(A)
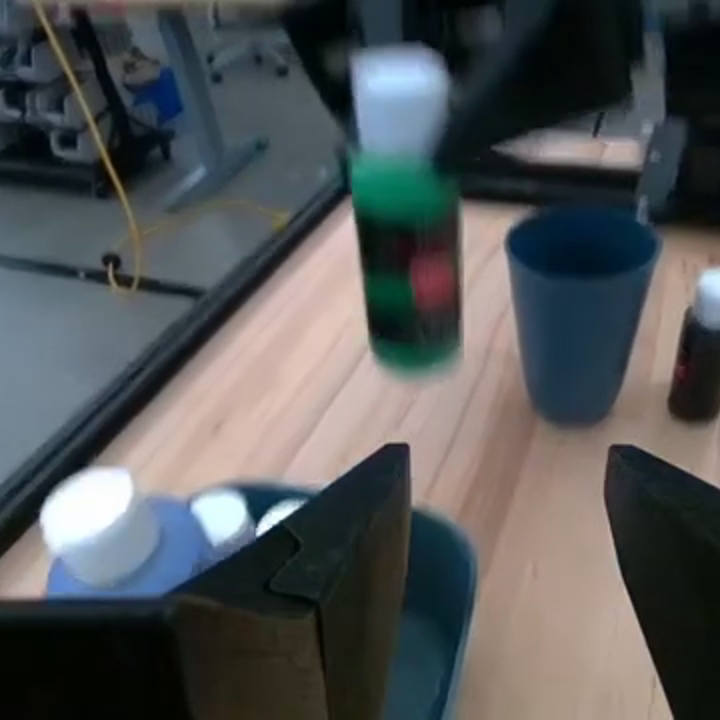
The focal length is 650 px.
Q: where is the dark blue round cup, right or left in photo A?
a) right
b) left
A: a
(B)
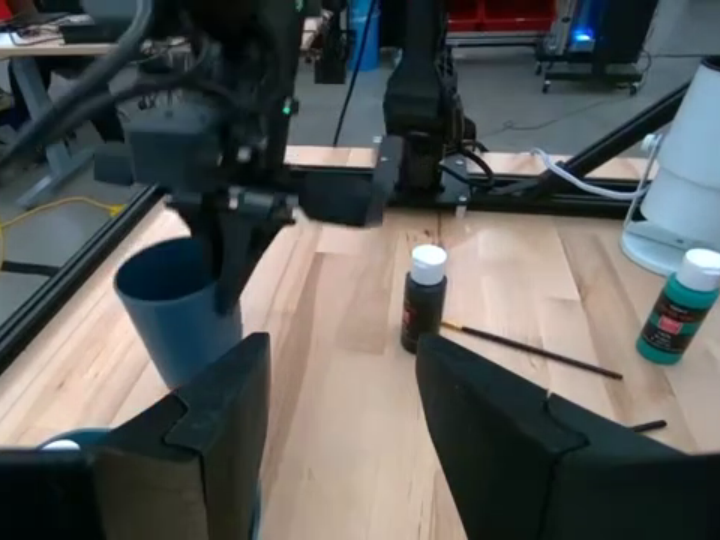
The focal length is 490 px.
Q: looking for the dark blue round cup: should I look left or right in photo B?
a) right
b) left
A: b
